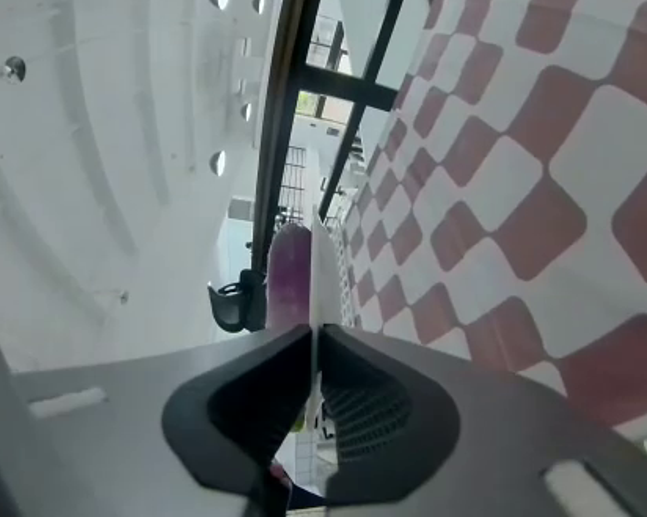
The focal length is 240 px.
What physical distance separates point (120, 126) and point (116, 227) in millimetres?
1688

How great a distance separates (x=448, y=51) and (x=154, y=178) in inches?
203.06

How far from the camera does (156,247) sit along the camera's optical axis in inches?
163.81

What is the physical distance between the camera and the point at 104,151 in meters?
2.648

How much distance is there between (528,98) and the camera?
166mm

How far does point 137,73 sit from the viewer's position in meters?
2.525

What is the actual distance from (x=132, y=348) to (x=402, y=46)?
547.5 cm

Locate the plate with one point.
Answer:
(321, 266)

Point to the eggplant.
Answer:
[288, 272]

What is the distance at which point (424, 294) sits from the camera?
0.346 meters

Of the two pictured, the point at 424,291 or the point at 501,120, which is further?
the point at 424,291

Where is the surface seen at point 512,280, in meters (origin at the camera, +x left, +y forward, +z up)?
(-0.188, 0.205, -0.028)

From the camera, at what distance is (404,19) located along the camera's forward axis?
0.386 metres

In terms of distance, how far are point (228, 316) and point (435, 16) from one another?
4.234ft

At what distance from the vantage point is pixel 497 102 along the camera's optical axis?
0.681 ft

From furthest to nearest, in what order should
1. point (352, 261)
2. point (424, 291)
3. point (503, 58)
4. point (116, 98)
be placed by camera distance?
point (116, 98), point (352, 261), point (424, 291), point (503, 58)

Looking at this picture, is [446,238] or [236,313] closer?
[446,238]

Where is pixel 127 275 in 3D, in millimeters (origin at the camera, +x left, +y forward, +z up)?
(3484, 3610, -433)

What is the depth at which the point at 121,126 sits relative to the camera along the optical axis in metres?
2.801
